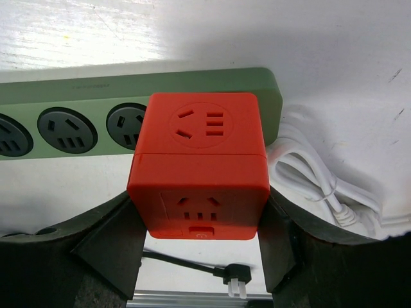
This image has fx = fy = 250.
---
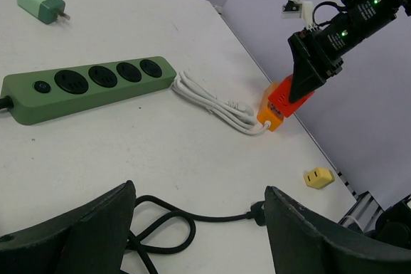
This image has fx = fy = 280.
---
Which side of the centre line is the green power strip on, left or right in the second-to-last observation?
left
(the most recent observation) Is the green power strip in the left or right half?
left
